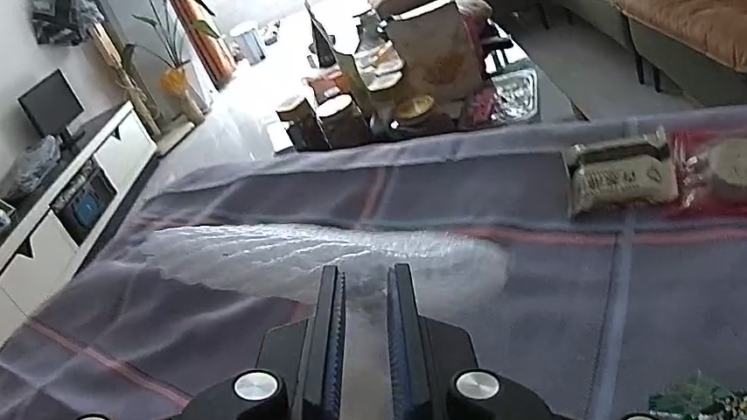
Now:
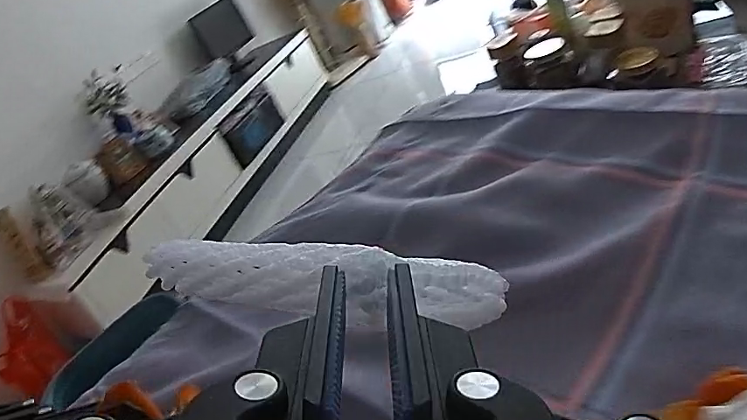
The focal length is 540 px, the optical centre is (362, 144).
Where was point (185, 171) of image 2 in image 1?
[23, 250]
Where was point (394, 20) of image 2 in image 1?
[218, 85]
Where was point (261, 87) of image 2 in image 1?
[91, 162]
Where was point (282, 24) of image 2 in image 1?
[110, 96]
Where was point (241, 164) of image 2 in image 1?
[76, 241]
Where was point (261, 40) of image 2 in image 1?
[90, 114]
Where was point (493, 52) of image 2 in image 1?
[284, 115]
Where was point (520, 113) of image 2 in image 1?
[239, 181]
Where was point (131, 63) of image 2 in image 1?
out of view
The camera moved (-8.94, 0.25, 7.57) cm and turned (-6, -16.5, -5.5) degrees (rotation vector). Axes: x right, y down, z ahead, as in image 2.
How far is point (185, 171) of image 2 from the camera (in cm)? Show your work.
Same point in image 1: (23, 250)
Lens distortion: too large to triangulate
Depth ≈ 207.0 cm
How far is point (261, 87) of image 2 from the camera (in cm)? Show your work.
Same point in image 1: (91, 162)
Lens distortion: too large to triangulate
Depth ≈ 261.5 cm
